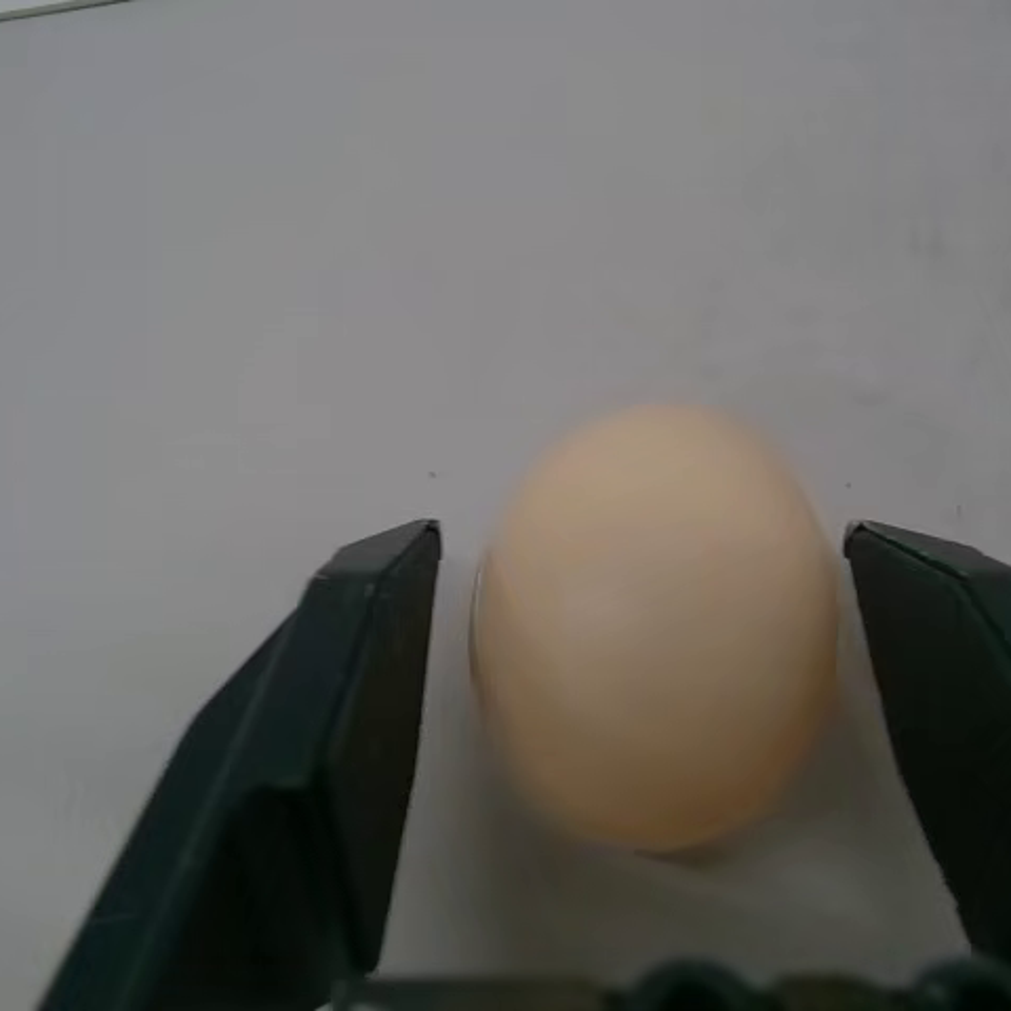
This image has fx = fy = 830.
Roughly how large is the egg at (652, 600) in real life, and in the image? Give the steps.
Real span ~ 5.0 cm
Edge pixels: (652, 407), (652, 849)
Span in pixels = 849 - 407 = 442 px
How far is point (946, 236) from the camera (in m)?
0.14
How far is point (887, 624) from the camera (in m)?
0.09
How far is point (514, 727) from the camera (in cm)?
8.2
